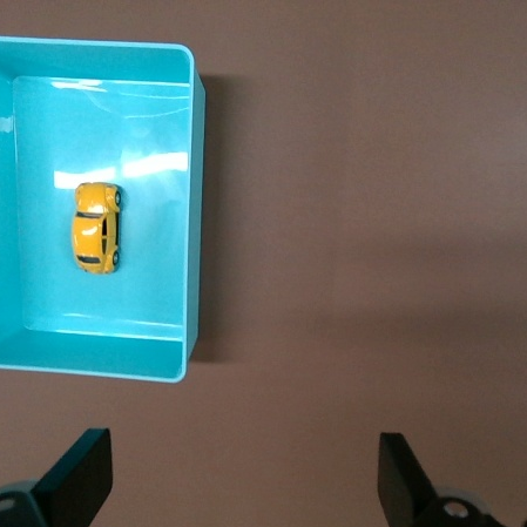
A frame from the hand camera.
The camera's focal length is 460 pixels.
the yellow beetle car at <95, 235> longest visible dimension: 102 mm
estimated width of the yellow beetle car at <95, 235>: 48 mm
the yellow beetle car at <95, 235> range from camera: 503 mm
